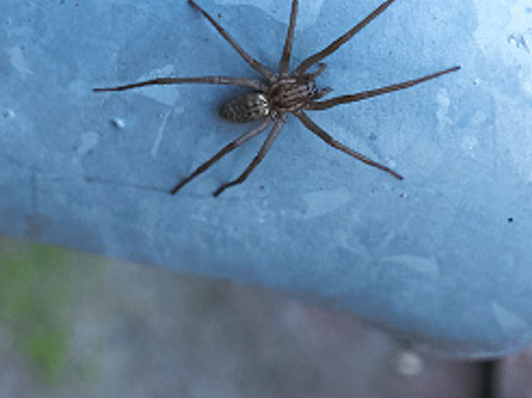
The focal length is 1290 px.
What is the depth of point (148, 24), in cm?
16.2
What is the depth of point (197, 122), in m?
0.167
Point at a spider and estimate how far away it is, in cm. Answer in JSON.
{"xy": [284, 91], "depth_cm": 17.7}
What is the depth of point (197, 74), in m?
0.164
